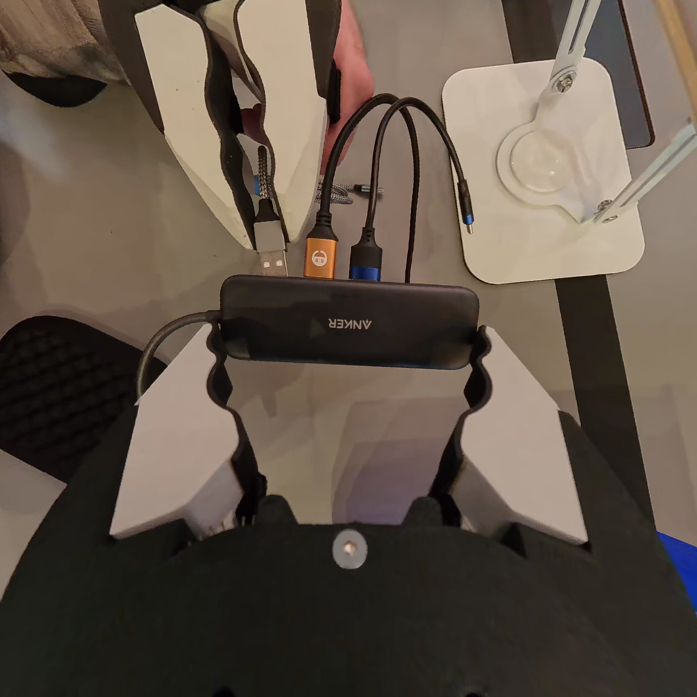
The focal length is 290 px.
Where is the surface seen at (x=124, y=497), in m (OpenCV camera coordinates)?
(-0.046, 0.031, 0.060)

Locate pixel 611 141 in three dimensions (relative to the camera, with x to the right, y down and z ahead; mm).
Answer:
(257, -202, 286)

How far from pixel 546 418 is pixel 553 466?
1.6 cm

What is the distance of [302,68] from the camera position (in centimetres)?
11.2

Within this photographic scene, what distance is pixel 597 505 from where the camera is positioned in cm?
6.0

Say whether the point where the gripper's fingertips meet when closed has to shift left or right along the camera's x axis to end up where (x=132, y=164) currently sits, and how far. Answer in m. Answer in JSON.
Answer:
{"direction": "left", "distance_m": 0.225}

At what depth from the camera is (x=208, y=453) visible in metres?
0.07

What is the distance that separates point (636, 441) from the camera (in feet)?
0.85

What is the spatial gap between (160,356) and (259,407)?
10.9cm

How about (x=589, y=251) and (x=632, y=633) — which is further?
(x=589, y=251)

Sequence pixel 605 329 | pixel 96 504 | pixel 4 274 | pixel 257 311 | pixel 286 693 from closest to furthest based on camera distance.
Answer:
pixel 286 693
pixel 96 504
pixel 257 311
pixel 605 329
pixel 4 274

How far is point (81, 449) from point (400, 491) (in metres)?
0.28

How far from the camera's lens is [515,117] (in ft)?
0.96

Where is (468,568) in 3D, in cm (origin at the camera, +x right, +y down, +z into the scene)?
(1.9, 3.6, 4.7)

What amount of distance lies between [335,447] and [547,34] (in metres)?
0.47

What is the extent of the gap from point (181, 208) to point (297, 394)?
0.733ft

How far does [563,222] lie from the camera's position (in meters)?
0.28

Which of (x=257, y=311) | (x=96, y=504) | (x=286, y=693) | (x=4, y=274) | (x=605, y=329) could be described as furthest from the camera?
(x=4, y=274)

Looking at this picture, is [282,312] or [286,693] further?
[282,312]

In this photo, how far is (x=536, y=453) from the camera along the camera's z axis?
7.1 centimetres

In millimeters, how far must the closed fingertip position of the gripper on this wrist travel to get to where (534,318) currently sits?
213

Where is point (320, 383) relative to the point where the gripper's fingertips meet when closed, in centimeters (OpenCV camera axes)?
(-2.6, 4.7, 12.2)

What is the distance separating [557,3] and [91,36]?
17.32 inches

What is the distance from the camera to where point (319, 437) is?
26.9cm

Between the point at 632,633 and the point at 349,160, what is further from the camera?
the point at 349,160

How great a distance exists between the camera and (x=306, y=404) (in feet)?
0.89

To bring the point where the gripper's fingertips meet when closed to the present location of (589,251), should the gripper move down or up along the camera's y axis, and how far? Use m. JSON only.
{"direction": "up", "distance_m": 0.077}
